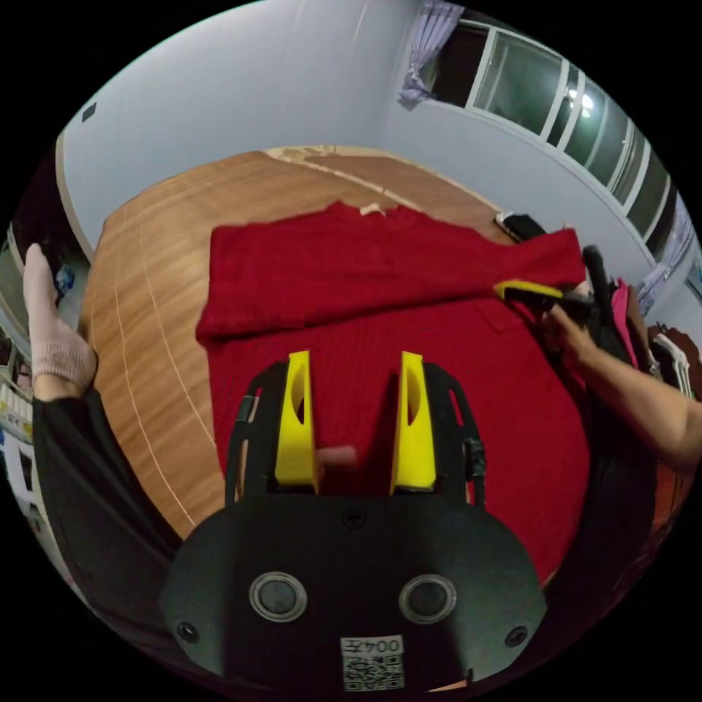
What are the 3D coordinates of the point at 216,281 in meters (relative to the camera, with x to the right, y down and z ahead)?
(-0.181, -0.101, 0.223)

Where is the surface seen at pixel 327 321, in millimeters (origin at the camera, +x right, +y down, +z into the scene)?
(-30, -43, 233)

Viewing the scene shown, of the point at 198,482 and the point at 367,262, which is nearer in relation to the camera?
the point at 198,482

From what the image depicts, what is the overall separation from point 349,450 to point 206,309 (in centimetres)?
21.8

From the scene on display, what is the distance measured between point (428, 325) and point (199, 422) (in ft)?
0.94

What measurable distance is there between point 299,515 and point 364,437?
14.2cm

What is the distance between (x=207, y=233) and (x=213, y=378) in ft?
1.05

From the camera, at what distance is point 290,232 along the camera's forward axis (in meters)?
0.30

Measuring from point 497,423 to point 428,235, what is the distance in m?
0.38

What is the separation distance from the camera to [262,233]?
28.7cm

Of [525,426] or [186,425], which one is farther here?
[525,426]

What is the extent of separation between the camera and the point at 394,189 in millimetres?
514

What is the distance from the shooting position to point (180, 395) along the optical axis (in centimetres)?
17.1

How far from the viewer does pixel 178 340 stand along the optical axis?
195 mm

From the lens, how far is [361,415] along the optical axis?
190mm

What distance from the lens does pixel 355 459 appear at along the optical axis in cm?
17.3

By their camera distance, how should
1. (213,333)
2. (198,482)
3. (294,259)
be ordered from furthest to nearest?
(294,259) > (213,333) > (198,482)

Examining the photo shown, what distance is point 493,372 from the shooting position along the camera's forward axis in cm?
23.9

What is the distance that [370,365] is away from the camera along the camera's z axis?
215mm

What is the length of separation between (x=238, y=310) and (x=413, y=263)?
27.3 centimetres

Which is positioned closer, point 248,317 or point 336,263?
point 248,317

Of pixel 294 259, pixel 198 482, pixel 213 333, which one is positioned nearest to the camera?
pixel 198 482

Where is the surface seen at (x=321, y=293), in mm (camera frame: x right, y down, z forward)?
(-41, -82, 249)
